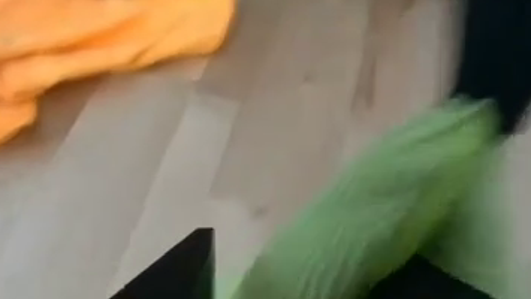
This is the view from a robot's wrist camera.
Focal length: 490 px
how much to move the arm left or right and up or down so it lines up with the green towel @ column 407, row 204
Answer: Right: 1.9 cm / up: 2.3 cm
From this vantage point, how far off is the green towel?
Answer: Roughly 8.0 cm
